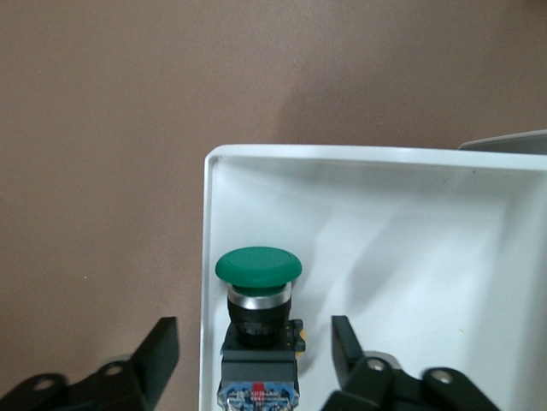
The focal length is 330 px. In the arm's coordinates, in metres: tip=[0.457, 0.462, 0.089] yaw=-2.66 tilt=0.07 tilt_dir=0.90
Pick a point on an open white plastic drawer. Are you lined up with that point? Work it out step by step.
Open white plastic drawer: pixel (410, 180)
Where the gripper would land: (253, 327)
Offset right in the image ≈ 0.073 m
Offset up in the image ≈ 0.072 m
Image right, in the arm's axes = (cos(yaw), sin(yaw)) = (cos(-2.66), sin(-2.66)) = (-0.886, -0.463)
Image up, in the arm's axes = (-sin(yaw), cos(yaw)) = (0.463, -0.886)
Move = offset right × image right + offset up × image up = 0.073 × (-0.886, -0.463) + 0.072 × (0.463, -0.886) = (-0.031, -0.098) m
Target = tip + move = (0.457, 0.462) + (-0.031, -0.098) = (0.426, 0.364) m
Length of the move = √((-0.031)² + (-0.098)²) = 0.103 m
Lined up (within 0.02 m)? 0.103 ≥ 0.02, so no
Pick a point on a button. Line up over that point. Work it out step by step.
Button: pixel (256, 312)
Where the gripper would land: (253, 327)
Offset right in the image ≈ 0.005 m
Offset up in the image ≈ 0.022 m
Image right, in the arm's axes = (cos(yaw), sin(yaw)) = (cos(-2.66), sin(-2.66)) = (-0.886, -0.463)
Image up, in the arm's axes = (-sin(yaw), cos(yaw)) = (0.463, -0.886)
Move = offset right × image right + offset up × image up = 0.005 × (-0.886, -0.463) + 0.022 × (0.463, -0.886) = (0.006, -0.022) m
Target = tip + move = (0.457, 0.462) + (0.006, -0.022) = (0.463, 0.440) m
Length of the move = √(0.006² + (-0.022)²) = 0.023 m
Lined up to begin with (within 0.02 m)? 0.023 ≥ 0.02, so no
